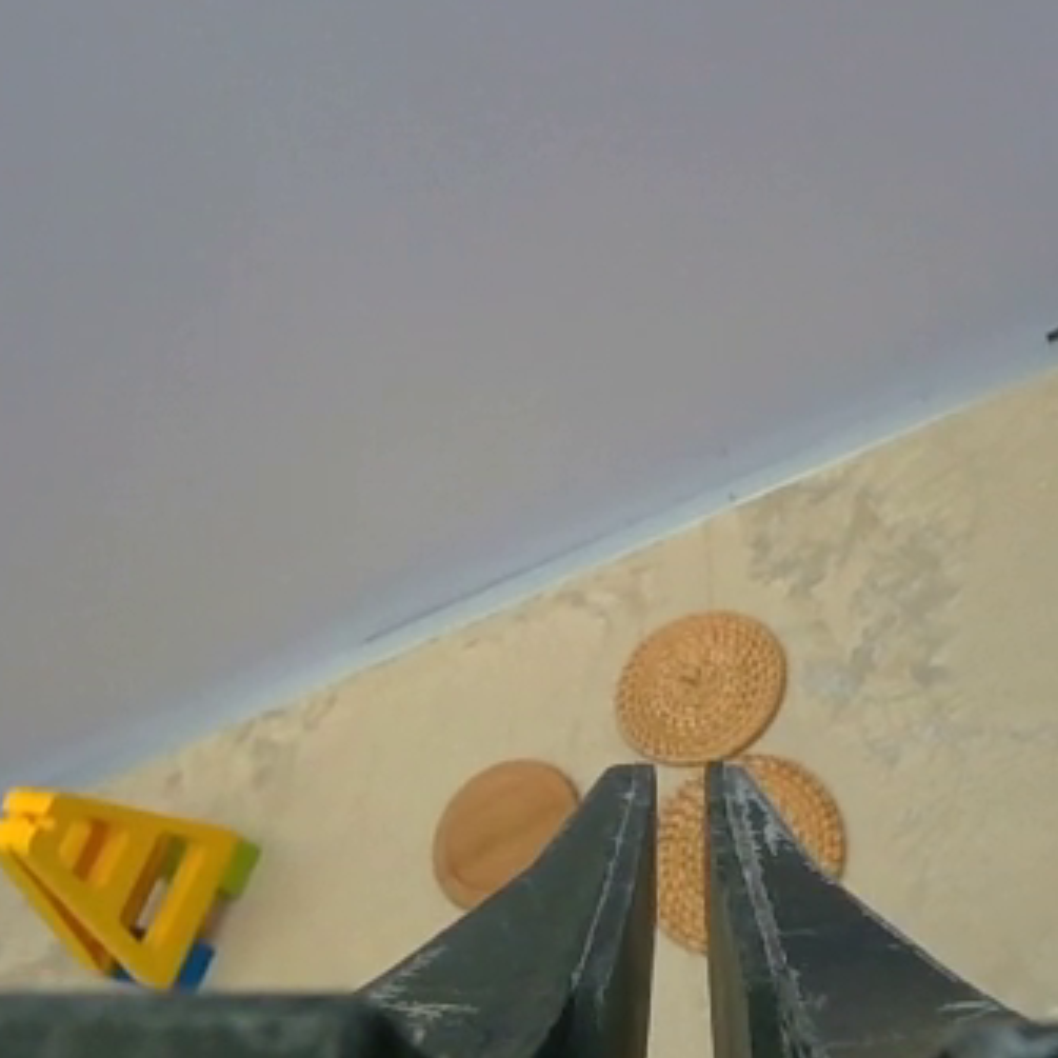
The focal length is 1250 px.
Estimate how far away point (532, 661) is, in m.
0.75
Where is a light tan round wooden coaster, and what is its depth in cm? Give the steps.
Position in the image: (510, 806)
Opposite edges: (439, 883), (555, 767)
Size in pixels = √((555 - 439)² + (883 - 767)²) = 164 px
True size ≈ 9.0 cm
Depth = focal length · true size / size in pixels = 1250 · 9.0 / 164 = 68.6 cm
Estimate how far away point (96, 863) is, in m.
0.66
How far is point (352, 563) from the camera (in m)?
0.79
